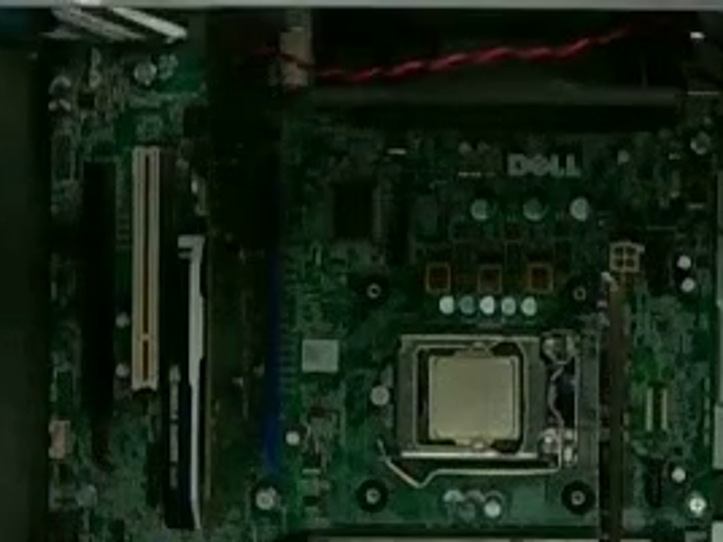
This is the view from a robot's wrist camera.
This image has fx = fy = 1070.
Input: How much is the distance from pixel (39, 413) to pixel (174, 79), in inches? Answer in JSON.
Output: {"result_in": 5.1}
Input: Tell me if pixel (246, 233) is beyond 6 in from the camera. Answer in JSON.
Output: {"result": true}
Input: Compute the depth of pixel (165, 484) in camera coordinates. Give it in inches. Answer in JSON.
Output: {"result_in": 13.4}
Input: Which one's nearer, pixel (209, 454) or pixel (174, 79)? Answer in JSON.
Output: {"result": "pixel (209, 454)"}
Input: From the camera's point of view, is pixel (39, 413) more than 9 in away? Answer in JSON.
Output: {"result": true}
